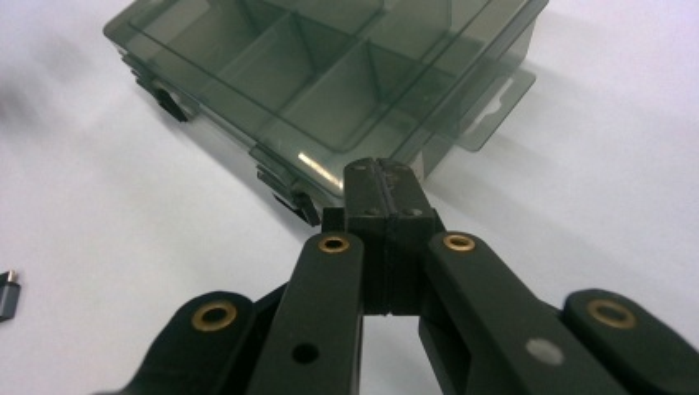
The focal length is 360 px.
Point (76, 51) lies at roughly 29.2 centimeters from the camera.
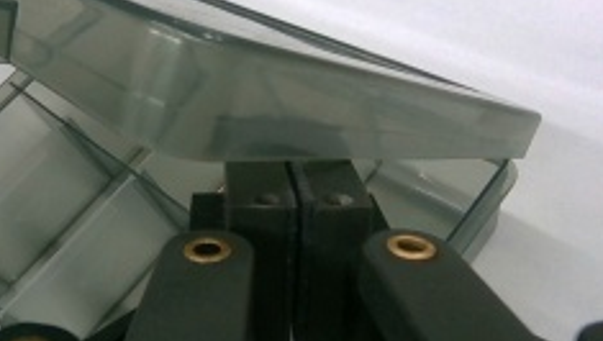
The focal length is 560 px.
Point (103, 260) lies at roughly 18.8 centimeters from the camera.
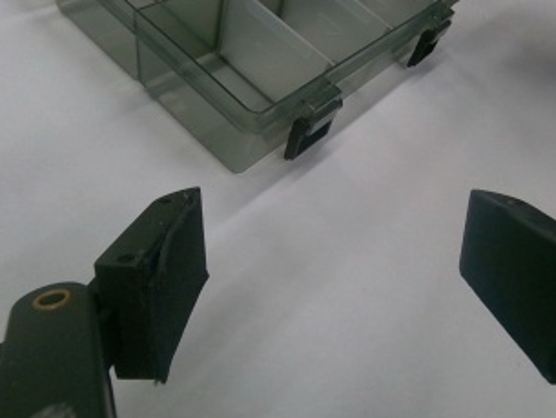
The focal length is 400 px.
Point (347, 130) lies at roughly 20.6 centimeters from the camera.
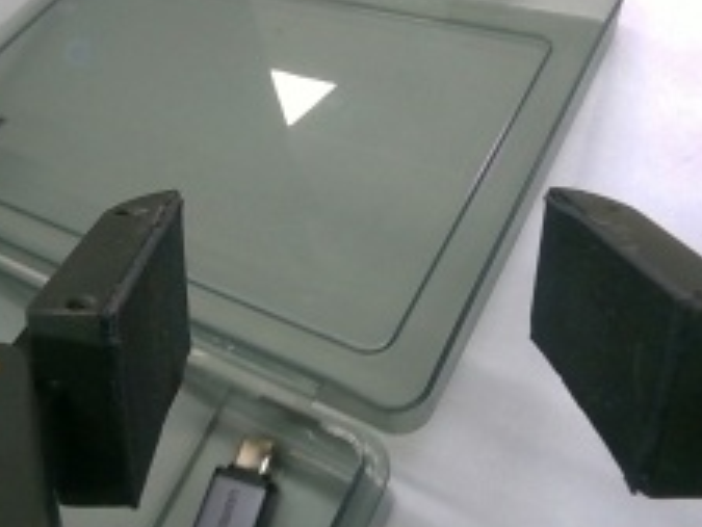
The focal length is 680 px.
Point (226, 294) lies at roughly 17.6 centimeters from the camera.
